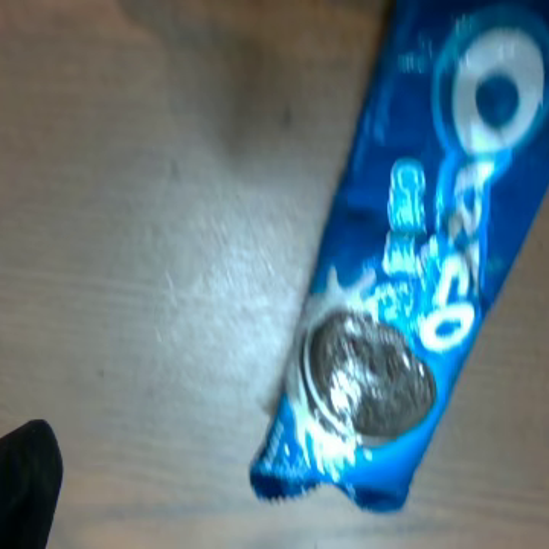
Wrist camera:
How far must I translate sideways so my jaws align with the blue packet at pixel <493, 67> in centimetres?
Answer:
right 4.4 cm
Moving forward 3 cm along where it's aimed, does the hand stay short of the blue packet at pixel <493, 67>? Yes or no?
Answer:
yes
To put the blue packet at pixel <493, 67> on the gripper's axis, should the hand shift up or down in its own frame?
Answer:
up
